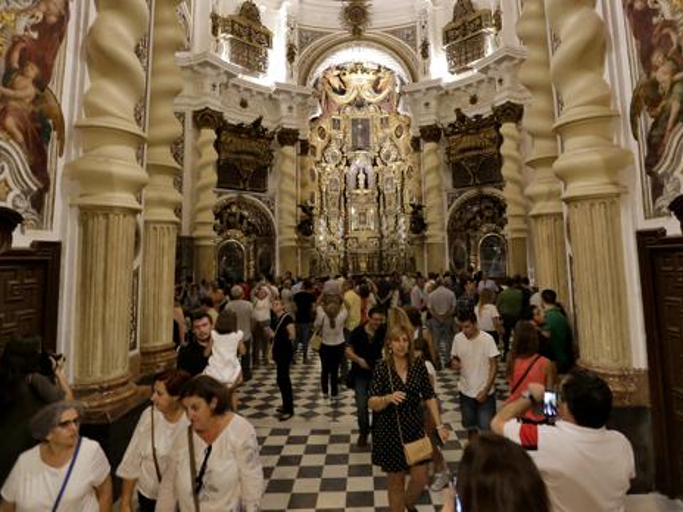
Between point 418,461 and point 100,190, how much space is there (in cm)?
301

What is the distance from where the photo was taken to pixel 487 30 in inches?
529

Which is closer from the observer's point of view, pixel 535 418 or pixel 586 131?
pixel 535 418

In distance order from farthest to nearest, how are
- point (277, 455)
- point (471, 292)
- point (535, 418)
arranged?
1. point (471, 292)
2. point (277, 455)
3. point (535, 418)

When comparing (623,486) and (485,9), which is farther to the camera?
(485,9)

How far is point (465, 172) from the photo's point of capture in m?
14.3

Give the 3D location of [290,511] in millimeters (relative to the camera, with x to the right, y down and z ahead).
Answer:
(-378, 1940, 3206)

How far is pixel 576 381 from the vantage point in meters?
1.62

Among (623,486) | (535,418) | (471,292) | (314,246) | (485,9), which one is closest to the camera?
(623,486)

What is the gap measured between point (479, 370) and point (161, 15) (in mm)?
4959

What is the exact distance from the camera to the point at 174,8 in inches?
190

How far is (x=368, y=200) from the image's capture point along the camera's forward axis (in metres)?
18.3

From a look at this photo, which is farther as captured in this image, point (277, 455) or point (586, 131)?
point (277, 455)

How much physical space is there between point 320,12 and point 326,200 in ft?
24.1

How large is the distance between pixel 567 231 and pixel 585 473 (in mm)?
3047

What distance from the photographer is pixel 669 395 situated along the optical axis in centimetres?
292

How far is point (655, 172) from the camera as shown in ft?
9.60

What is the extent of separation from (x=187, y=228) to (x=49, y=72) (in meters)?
9.43

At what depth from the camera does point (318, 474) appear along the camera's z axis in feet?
12.4

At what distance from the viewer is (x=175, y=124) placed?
4890 millimetres

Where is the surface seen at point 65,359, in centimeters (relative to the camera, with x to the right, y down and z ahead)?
(-199, 75, 317)

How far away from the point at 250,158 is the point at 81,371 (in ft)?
38.6

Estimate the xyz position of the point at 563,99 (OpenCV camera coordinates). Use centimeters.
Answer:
(211, -149, 383)
